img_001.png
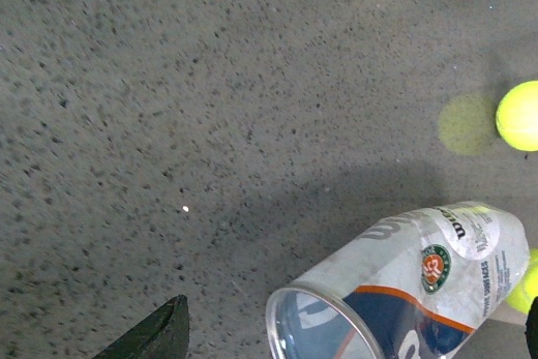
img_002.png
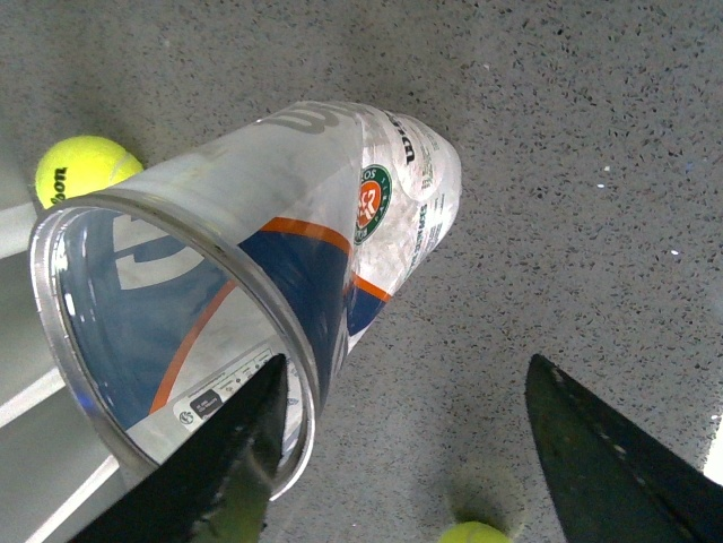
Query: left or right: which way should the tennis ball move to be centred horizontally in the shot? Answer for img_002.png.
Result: right
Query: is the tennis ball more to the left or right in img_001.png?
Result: right
